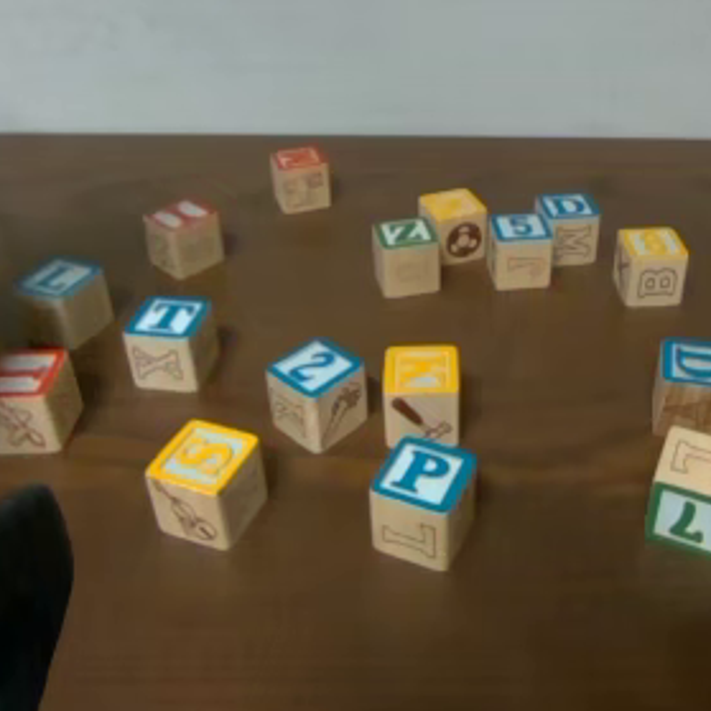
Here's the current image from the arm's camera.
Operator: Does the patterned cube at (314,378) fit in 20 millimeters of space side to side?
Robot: no
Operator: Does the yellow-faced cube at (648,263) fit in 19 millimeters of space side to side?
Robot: no
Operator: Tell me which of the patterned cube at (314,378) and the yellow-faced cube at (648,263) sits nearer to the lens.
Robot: patterned cube
